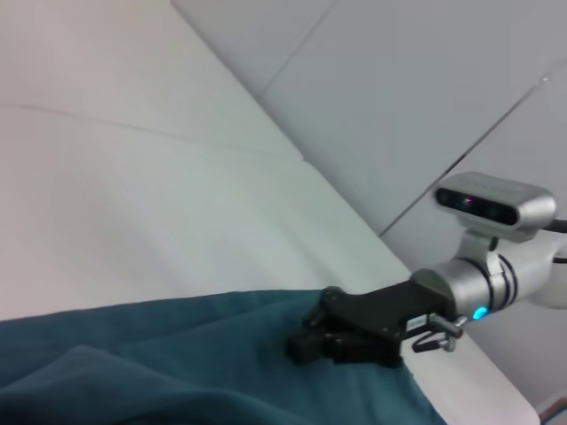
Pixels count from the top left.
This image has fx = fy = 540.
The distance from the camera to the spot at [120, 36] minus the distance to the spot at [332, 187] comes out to -0.185 metres.
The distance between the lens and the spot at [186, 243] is 0.522 metres.
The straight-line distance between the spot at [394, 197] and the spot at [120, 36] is 0.545 metres.
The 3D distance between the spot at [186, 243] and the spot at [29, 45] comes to 0.303 metres.
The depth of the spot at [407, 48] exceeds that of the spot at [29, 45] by 0.376 metres.
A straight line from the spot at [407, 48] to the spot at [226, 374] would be 0.772 metres long.
